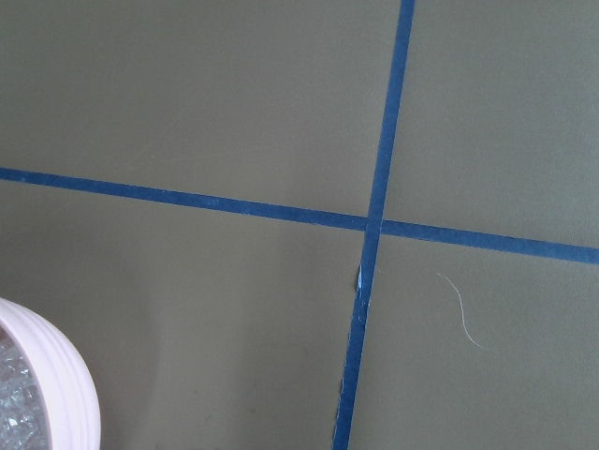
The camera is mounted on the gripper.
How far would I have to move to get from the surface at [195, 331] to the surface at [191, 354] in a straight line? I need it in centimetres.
1.7 centimetres

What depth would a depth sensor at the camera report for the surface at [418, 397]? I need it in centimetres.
28.3 centimetres

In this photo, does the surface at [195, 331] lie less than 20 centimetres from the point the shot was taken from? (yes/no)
no

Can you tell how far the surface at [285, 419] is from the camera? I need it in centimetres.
29.6 centimetres

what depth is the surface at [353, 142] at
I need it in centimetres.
31.4 centimetres

